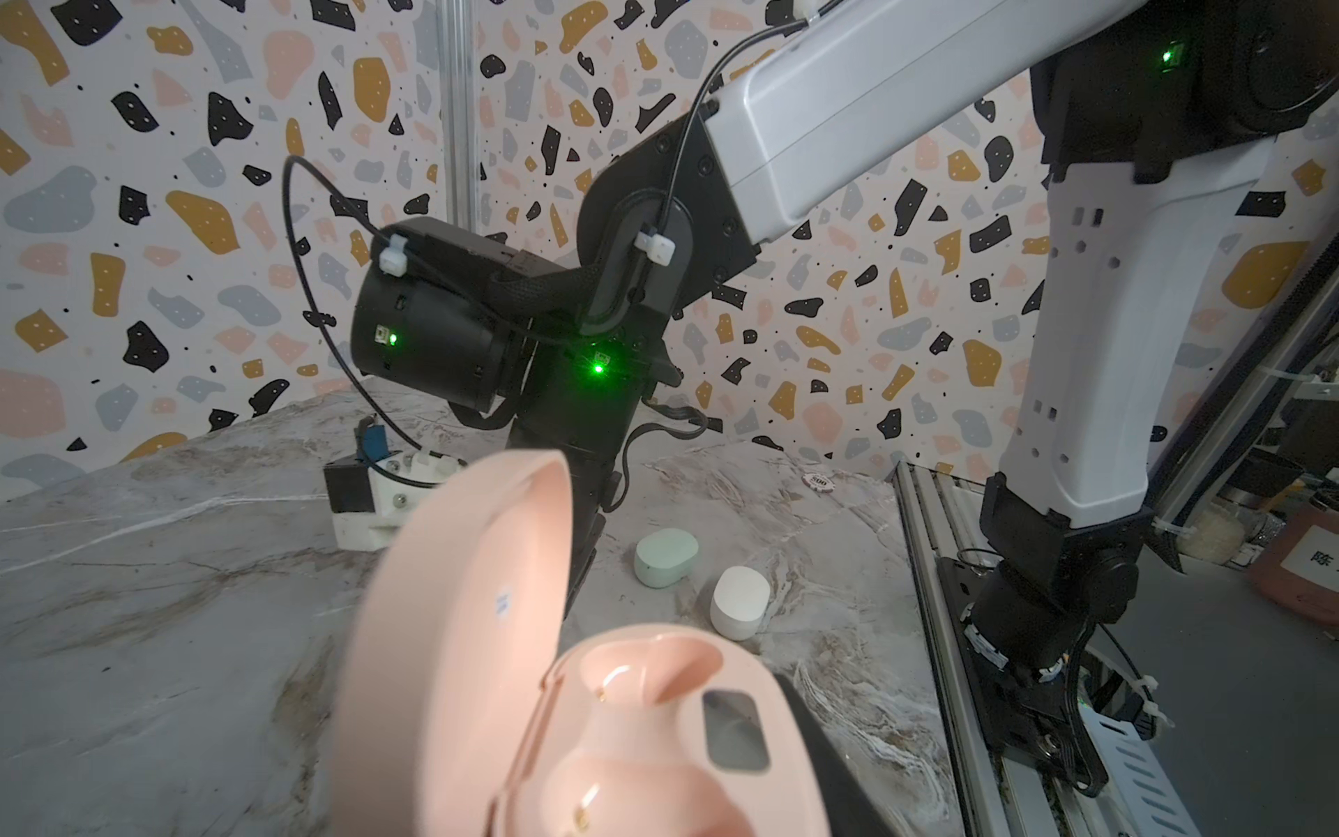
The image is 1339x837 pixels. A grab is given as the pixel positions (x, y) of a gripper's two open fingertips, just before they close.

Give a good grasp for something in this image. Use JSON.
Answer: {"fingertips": [[632, 543], [680, 598]]}

